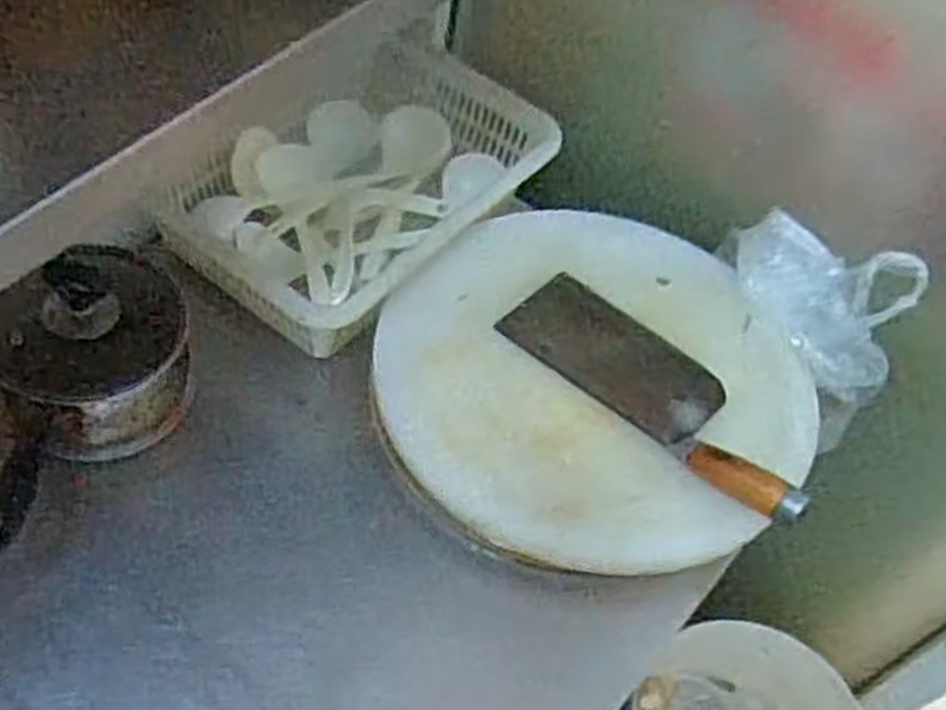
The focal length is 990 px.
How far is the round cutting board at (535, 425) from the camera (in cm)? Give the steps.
Edge pixels: (372, 397), (818, 400)
Real span ~ 38.3 cm
Span in the image = sqrt((818 - 372)**2 + (400 - 397)**2) = 446 px
Distance from the camera = focal length * real span / span in the image = 990 * 38.3 / 446 = 85.0 cm
